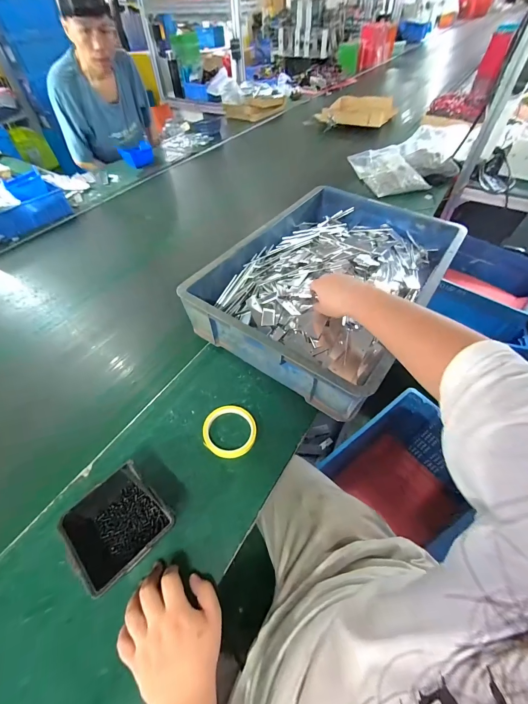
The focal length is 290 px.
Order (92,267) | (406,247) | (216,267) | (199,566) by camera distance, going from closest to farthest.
(199,566) → (216,267) → (406,247) → (92,267)

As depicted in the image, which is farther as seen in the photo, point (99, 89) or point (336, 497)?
point (99, 89)

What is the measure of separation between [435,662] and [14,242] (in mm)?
1358

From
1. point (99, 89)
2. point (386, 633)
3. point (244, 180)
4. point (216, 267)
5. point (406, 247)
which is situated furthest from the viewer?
point (244, 180)

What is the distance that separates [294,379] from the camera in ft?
1.794

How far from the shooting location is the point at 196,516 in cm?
45.7

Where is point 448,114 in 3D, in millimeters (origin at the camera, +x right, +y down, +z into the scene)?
(1038, -1340, 1634)

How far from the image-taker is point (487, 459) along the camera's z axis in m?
0.291

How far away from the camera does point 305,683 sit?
0.308 meters

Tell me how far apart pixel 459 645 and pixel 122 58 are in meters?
2.074

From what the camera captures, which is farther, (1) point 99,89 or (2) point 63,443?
(1) point 99,89

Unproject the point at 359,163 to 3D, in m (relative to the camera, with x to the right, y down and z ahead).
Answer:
(0.392, -0.777, 1.195)

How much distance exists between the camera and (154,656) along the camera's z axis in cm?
32.9

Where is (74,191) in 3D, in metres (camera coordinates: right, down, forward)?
(-0.776, -0.658, 1.189)

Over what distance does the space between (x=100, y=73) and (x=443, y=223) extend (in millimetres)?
1535

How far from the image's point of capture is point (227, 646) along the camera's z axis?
2.995ft

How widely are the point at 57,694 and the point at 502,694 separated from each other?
47.2 cm

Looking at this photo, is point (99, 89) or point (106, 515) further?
point (99, 89)

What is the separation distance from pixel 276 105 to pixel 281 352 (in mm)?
2037

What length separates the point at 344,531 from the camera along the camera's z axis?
557 millimetres

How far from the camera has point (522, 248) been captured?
2.008 metres

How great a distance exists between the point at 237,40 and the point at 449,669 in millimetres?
2589

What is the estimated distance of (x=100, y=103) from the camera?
131.6 cm
